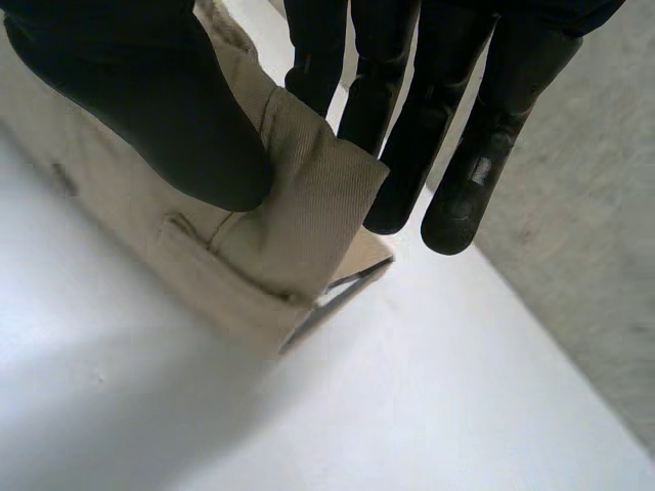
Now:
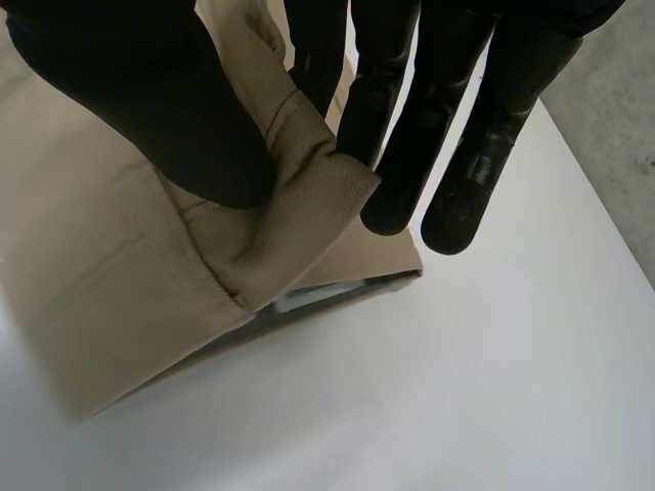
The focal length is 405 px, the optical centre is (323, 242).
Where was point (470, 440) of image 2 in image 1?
out of view
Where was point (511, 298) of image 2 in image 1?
[451, 387]
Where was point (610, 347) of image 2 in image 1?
[543, 412]
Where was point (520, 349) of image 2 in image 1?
[473, 441]
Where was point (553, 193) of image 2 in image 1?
[458, 271]
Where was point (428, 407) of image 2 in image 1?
out of view
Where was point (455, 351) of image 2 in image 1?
[416, 464]
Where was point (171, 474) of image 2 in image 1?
out of view
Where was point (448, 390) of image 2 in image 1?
out of view
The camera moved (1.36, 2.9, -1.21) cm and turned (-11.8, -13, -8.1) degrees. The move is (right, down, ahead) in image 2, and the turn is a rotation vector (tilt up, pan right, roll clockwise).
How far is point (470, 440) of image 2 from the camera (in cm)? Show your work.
Match in image 1: out of view, so can't triangulate
Depth ~ 28.9 cm
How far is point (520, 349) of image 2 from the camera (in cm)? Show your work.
Match in image 1: (473, 441)
Lens distortion: small
With the camera's turn undone = (473, 441) rotated by (11.8, 13, 8.1) degrees = (544, 386)
Parallax in y = 386 - 349 = 37 px
Pixels from centre = 386 - 242 = 144 px
Depth = (focal length * move down - pixels from centre * move ahead) / parallax = (405 * 2.9 - 144 * (-1.21)) / 37 = (1174.5 - (-174.24)) / 37 = 1348.74 / 37 = 36.5 cm
